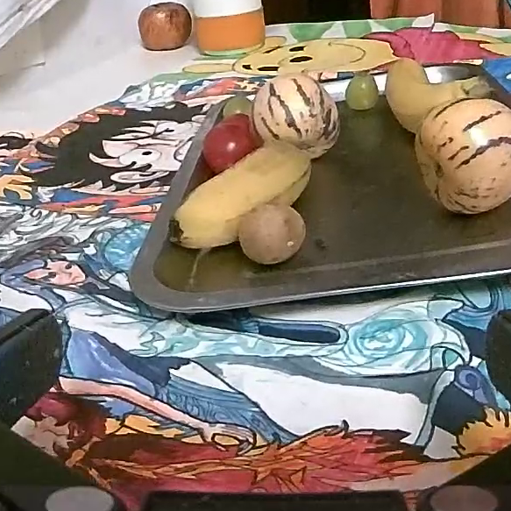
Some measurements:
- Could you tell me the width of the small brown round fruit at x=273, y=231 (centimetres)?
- Roughly 2.8 cm.
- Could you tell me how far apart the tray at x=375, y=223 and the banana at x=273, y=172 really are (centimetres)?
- Roughly 5.4 cm.
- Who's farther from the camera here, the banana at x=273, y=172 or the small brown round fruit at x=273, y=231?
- The banana.
